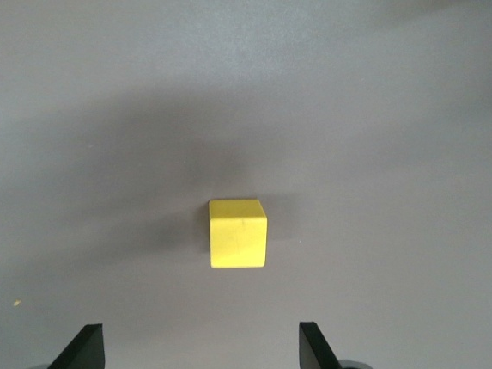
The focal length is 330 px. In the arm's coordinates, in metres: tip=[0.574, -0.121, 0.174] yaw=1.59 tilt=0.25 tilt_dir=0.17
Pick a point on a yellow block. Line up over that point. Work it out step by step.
Yellow block: pixel (237, 219)
Where the gripper would land: (203, 205)
Error right in the picture ≈ 0.029 m
Error up in the picture ≈ 0.002 m
Picture right, in the arm's axes = (cos(yaw), sin(yaw)) = (cos(1.59), sin(1.59)) = (-0.019, 1.000)
Picture up, in the arm's axes = (-sin(yaw), cos(yaw)) = (-1.000, -0.019)
Move = error right · picture right + error up · picture up = 0.029 · (-0.019, 1.000) + 0.002 · (-1.000, -0.019) = (-0.003, 0.029) m
Goal = tip + move = (0.574, -0.121) + (-0.003, 0.029) = (0.571, -0.092) m
Distance to move = √((-0.003)² + 0.029²) = 0.029 m
Lined up before the move (within 0.02 m)? 0.029 ≥ 0.02, so no
